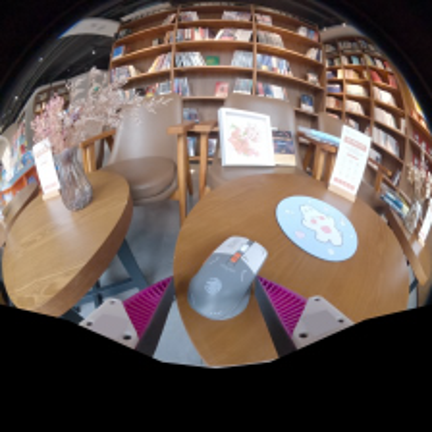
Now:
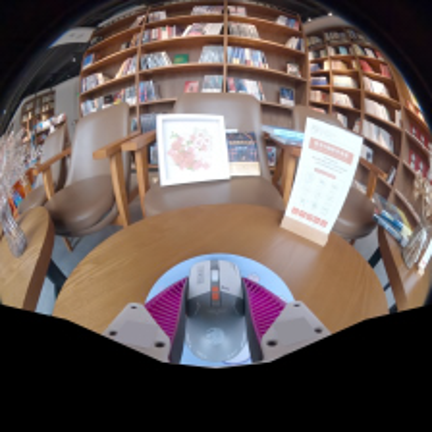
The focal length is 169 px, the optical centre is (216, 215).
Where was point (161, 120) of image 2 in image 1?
[224, 112]
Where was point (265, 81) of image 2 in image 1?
[288, 88]
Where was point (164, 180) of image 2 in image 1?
[226, 161]
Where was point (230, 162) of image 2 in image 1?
[274, 153]
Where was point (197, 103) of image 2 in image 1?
[244, 103]
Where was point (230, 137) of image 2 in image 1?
[273, 134]
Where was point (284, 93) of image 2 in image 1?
[305, 99]
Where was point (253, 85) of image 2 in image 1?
[279, 91]
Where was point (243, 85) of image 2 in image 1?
[271, 90]
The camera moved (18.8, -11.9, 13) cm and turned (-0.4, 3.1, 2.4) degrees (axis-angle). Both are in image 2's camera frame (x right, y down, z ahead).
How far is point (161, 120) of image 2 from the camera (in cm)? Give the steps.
In image 1: (224, 112)
Lens distortion: too large to triangulate
Estimated depth ≈ 54.4 cm
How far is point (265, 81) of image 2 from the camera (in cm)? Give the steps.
In image 1: (288, 88)
Lens distortion: too large to triangulate
Estimated depth ≈ 136.2 cm
